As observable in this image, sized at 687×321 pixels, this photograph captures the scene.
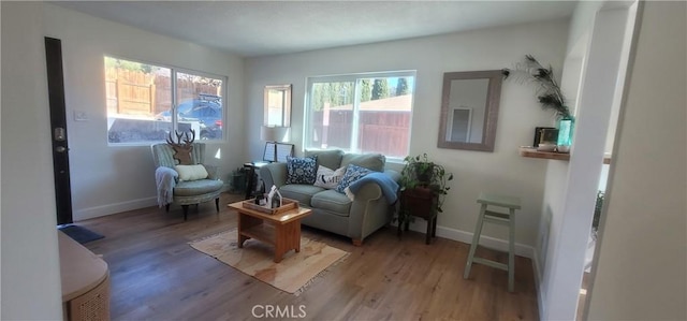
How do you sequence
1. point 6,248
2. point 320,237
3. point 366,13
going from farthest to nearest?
point 320,237, point 366,13, point 6,248

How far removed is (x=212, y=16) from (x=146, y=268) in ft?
7.86

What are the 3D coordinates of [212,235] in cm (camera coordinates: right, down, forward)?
(-137, 78, 304)

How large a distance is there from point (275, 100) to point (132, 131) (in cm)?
192

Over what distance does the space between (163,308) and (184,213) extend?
1.87m

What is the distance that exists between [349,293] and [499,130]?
2.16m

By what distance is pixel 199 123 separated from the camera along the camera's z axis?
4387mm

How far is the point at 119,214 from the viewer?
354 centimetres

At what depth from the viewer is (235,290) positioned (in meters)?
2.08

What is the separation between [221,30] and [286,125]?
1555 millimetres

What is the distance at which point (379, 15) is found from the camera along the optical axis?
2688 mm

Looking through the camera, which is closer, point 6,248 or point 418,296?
point 6,248

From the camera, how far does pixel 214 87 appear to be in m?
4.55

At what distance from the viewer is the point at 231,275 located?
2.28m

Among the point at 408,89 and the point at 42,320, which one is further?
the point at 408,89

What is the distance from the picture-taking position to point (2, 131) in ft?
1.43

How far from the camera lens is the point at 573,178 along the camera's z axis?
1.58m

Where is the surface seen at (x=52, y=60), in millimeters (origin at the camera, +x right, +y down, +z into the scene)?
(-2803, -960, 2807)

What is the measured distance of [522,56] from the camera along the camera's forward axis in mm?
2801

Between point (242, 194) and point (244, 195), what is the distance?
0.33 feet

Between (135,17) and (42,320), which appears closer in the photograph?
(42,320)

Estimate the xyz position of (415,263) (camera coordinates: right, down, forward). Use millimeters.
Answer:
(657, 934, 2646)

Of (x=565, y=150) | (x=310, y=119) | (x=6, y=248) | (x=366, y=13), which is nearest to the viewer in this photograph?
(x=6, y=248)
